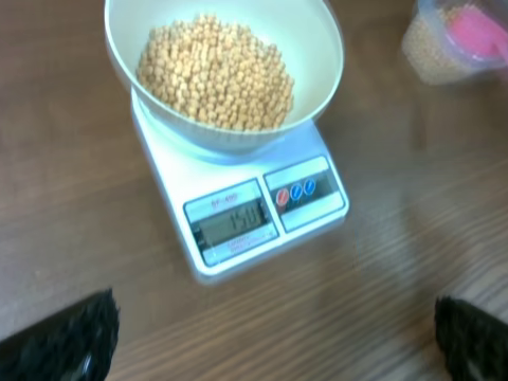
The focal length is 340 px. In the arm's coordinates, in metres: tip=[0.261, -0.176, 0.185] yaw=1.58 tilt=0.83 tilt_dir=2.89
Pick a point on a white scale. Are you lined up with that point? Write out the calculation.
White scale: pixel (257, 201)
Where the gripper would land, going straight down: (215, 311)
Gap right in the picture ≈ 0.027 m
Gap up in the picture ≈ 0.090 m
Picture right, in the arm's axes = (cos(yaw), sin(yaw)) = (cos(1.58), sin(1.58)) = (-0.009, 1.000)
Picture up, in the arm's axes = (-sin(yaw), cos(yaw)) = (-1.000, -0.009)
Move = gap right * picture right + gap up * picture up = 0.027 * (-0.009, 1.000) + 0.090 * (-1.000, -0.009) = (-0.090, 0.026) m
Target = tip + move = (0.261, -0.176) + (-0.090, 0.026) = (0.171, -0.150) m
Distance to move = sqrt((-0.090)^2 + 0.026^2) = 0.094 m
Lined up (within 0.02 m)? 0.094 >= 0.02, so no
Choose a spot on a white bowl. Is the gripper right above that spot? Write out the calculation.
White bowl: pixel (292, 22)
Where the gripper would land, going straight down: (215, 311)
Gap right in the picture ≈ 0.040 m
Gap up in the picture ≈ 0.236 m
Picture right, in the arm's axes = (cos(yaw), sin(yaw)) = (cos(1.58), sin(1.58)) = (-0.009, 1.000)
Picture up, in the arm's axes = (-sin(yaw), cos(yaw)) = (-1.000, -0.009)
Move = gap right * picture right + gap up * picture up = 0.040 * (-0.009, 1.000) + 0.236 * (-1.000, -0.009) = (-0.236, 0.038) m
Target = tip + move = (0.261, -0.176) + (-0.236, 0.038) = (0.025, -0.138) m
Distance to move = sqrt((-0.236)^2 + 0.038^2) = 0.239 m
Lined up (within 0.02 m)? 0.239 >= 0.02, so no
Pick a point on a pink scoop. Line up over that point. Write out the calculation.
Pink scoop: pixel (478, 35)
Where the gripper would land, going straight down: (215, 311)
Gap right in the picture ≈ 0.265 m
Gap up in the picture ≈ 0.298 m
Picture right, in the arm's axes = (cos(yaw), sin(yaw)) = (cos(1.58), sin(1.58)) = (-0.009, 1.000)
Picture up, in the arm's axes = (-sin(yaw), cos(yaw)) = (-1.000, -0.009)
Move = gap right * picture right + gap up * picture up = 0.265 * (-0.009, 1.000) + 0.298 * (-1.000, -0.009) = (-0.300, 0.262) m
Target = tip + move = (0.261, -0.176) + (-0.300, 0.262) = (-0.039, 0.086) m
Distance to move = sqrt((-0.300)^2 + 0.262^2) = 0.398 m
Lined up before the move (within 0.02 m)? 0.398 >= 0.02, so no
